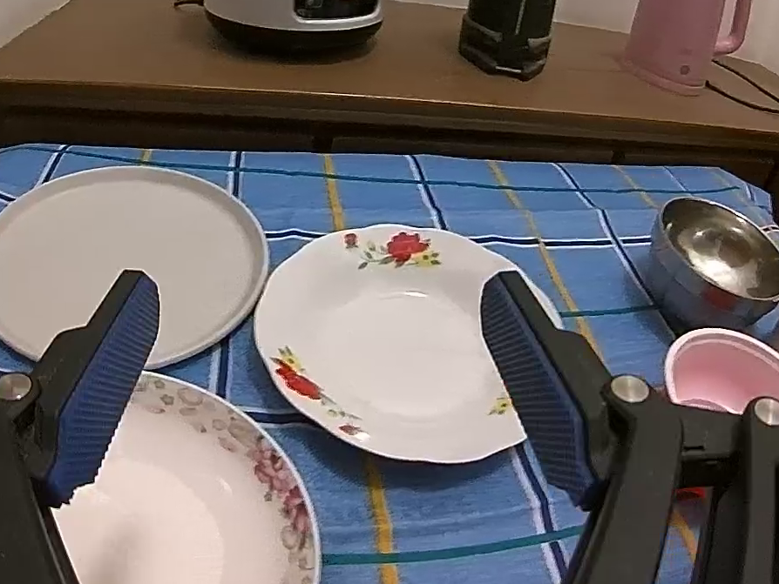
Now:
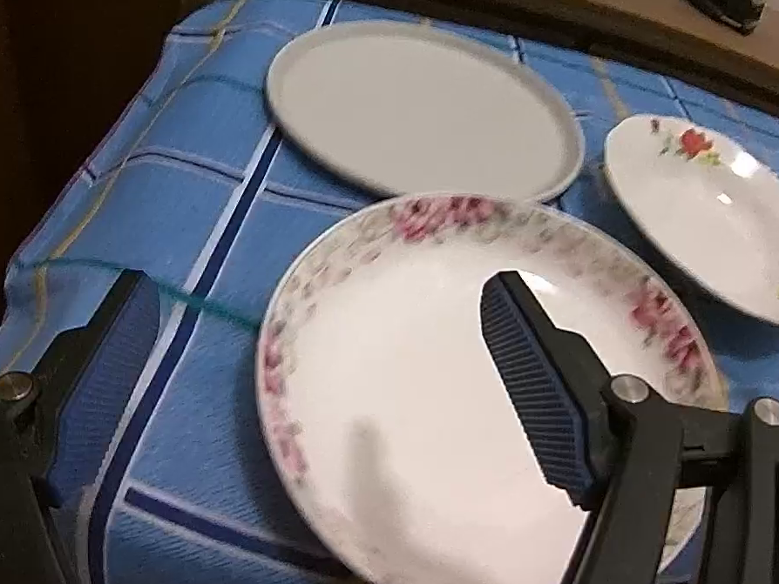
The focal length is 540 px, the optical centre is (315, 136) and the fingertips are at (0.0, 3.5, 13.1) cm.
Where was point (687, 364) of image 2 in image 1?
[297, 524]
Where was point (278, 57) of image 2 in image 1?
out of view
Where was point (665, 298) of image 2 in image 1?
[278, 457]
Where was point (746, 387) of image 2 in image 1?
[433, 523]
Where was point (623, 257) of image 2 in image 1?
[237, 417]
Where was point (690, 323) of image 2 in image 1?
[305, 481]
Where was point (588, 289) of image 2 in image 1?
[213, 445]
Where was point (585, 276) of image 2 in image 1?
[209, 433]
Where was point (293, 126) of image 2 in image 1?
out of view
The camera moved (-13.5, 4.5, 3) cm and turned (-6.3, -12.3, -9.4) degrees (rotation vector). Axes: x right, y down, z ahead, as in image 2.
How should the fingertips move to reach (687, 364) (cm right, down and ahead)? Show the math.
Same point in image 1: (297, 524)
Lens distortion: too large to triangulate
Estimated depth ≈ 15.8 cm
Right of the camera ≈ 14.4 cm
Down from the camera ≈ 8.8 cm
Offset = (right, down, depth) - fingertips = (14.4, 8.8, 15.8) - (0.0, 3.5, 13.1) = (14.4, 5.3, 2.7) cm
Is that point where the fingertips would close? no
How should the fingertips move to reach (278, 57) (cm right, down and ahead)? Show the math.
Same point in image 1: out of view, so can't triangulate
Estimated depth ≈ 33.8 cm
Right of the camera = (x - centre x) × depth / focal length = (278 - 315) × 33.8 / 540 = -2.3 cm
Down from the camera = (y - centre y) × depth / focal length = (57 - 136) × 33.8 / 540 = -4.9 cm
Offset = (right, down, depth) - fingertips = (-2.3, -4.9, 33.8) - (0.0, 3.5, 13.1) = (-2.3, -8.4, 20.7) cm
Is that point where the fingertips would close? no
